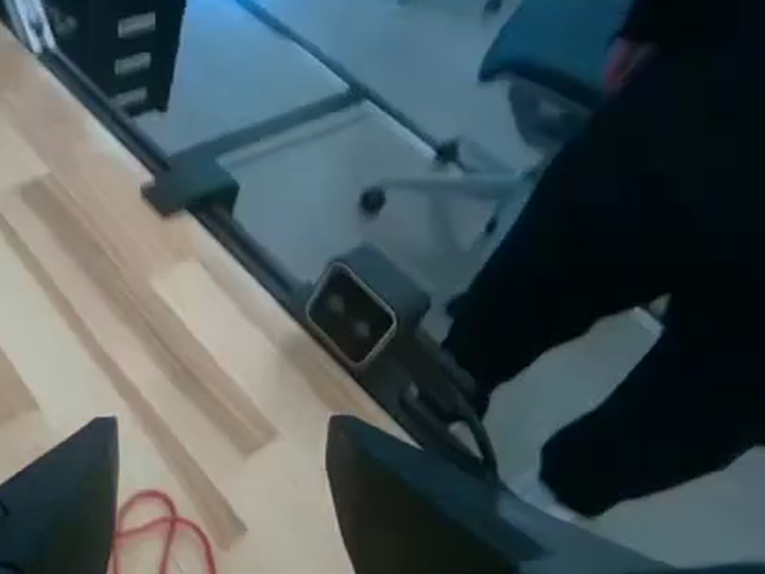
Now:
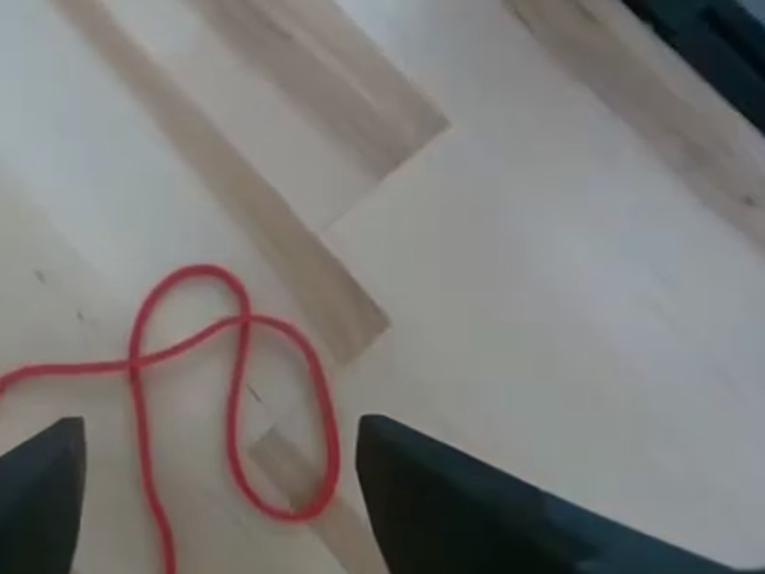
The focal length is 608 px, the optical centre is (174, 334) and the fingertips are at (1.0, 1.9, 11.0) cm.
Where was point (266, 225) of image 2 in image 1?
[187, 474]
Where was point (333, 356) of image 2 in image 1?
[218, 545]
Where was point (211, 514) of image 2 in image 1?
out of view
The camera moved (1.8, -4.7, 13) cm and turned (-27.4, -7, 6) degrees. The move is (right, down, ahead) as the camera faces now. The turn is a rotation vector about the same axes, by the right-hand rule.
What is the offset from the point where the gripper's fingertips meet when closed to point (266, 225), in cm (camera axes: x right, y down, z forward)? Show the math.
Same point in image 1: (187, 474)
Lens distortion: small
With the camera's turn undone = (187, 474) rotated by (27.4, 7, -6) degrees = (263, 171)
Shift in y = 171 − 225 = -54 px
Pixels from centre = 171 − 334 = -163 px
Depth = (focal length × move down − pixels from centre × move ahead) / shift = (608 × (-4.7) − (-163) × 13) / (-54) = (-2857.6 − (-2119)) / (-54) = -738.6 / (-54) = 13.7 cm
Right of the camera = (x − centre x) × depth / focal length = (266 − 174) × 13.7 / 608 = 2.1 cm
Down from the camera = (y − centre y) × depth / focal length = (225 − 334) × 13.7 / 608 = -2.5 cm
From the fingertips = (right, down, depth) − fingertips = (2.1, -2.5, 13.7) − (1.0, 1.9, 11.0) = (1.1, -4.4, 2.7) cm
Between the fingers? no
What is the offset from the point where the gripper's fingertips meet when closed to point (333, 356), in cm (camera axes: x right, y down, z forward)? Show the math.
Same point in image 1: (218, 545)
Lens distortion: small
With the camera's turn undone = (218, 545) rotated by (27.4, 7, -6) degrees = (298, 237)
Shift in y = 237 − 356 = -119 px
Pixels from centre = 237 − 334 = -97 px
Depth = (focal length × move down − pixels from centre × move ahead) / shift = (608 × (-4.7) − (-97) × 13) / (-119) = (-2857.6 − (-1261)) / (-119) = -1596.6 / (-119) = 13.4 cm
Right of the camera = (x − centre x) × depth / focal length = (333 − 174) × 13.4 / 608 = 3.5 cm
Down from the camera = (y − centre y) × depth / focal length = (356 − 334) × 13.4 / 608 = 0.5 cm
From the fingertips = (right, down, depth) − fingertips = (3.5, 0.5, 13.4) − (1.0, 1.9, 11.0) = (2.5, -1.4, 2.4) cm
Between the fingers? no
